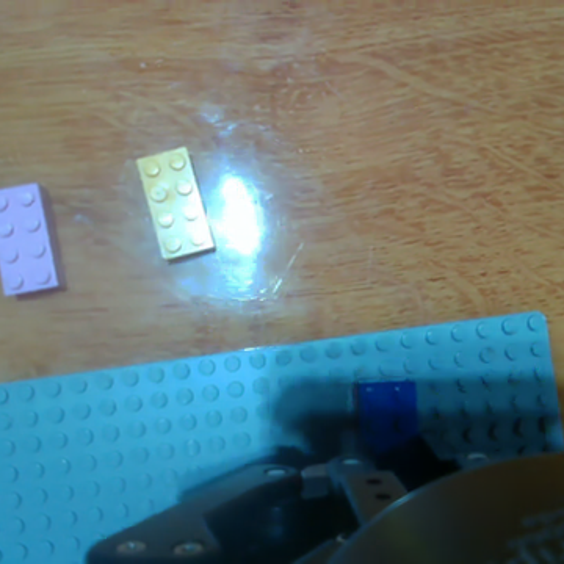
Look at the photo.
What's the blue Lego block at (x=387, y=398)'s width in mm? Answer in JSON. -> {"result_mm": 17}
